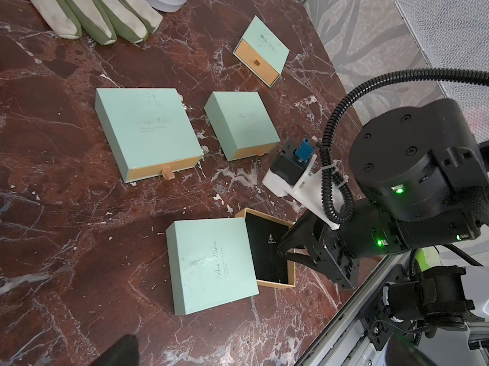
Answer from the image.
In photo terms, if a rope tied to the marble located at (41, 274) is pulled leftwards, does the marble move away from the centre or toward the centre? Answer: Away from the centre.
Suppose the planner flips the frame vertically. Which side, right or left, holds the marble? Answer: Left.
